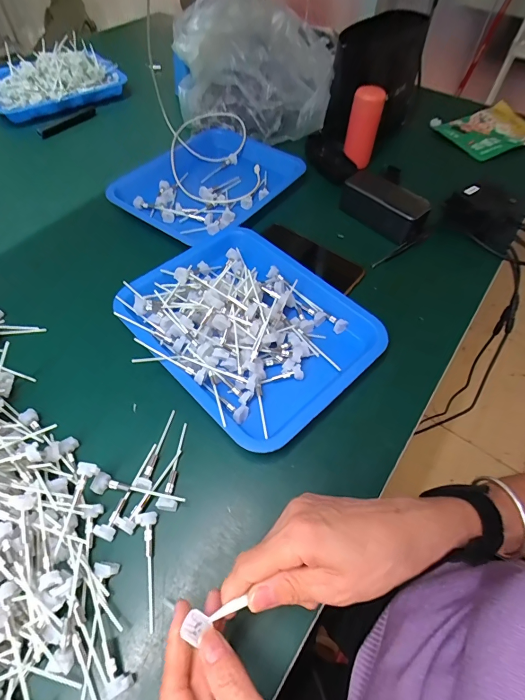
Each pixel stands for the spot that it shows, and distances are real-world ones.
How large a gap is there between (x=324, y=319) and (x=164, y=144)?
437mm

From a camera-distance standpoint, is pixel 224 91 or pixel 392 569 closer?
pixel 392 569

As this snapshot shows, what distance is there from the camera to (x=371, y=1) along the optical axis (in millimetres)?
715

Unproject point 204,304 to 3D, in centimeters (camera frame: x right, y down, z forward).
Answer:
(-6.7, -5.2, 42.3)

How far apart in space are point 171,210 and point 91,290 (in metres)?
0.183

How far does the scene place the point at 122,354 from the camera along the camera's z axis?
446 millimetres

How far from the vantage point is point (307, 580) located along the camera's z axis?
23.4 cm

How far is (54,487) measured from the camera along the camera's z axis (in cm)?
33.3

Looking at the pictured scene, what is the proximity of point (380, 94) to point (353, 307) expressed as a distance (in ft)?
1.227

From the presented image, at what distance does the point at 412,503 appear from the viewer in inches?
10.40

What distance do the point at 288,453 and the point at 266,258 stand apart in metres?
0.275

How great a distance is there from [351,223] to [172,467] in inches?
18.64

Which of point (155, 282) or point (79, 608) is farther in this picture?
point (155, 282)

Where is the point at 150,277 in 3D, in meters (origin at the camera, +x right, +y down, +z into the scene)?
(-0.145, -0.094, 0.477)

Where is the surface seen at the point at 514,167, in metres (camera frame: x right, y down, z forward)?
(0.532, -0.386, 0.778)

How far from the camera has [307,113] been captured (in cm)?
66.6

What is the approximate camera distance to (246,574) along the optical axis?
0.771 ft

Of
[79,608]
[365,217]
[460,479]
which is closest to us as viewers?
[79,608]

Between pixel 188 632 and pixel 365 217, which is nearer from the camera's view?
pixel 188 632

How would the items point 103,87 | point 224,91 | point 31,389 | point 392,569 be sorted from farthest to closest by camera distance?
point 103,87 → point 224,91 → point 31,389 → point 392,569

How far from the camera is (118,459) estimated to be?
370 millimetres

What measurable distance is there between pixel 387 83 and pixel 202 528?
745mm

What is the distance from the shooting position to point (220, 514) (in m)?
0.344
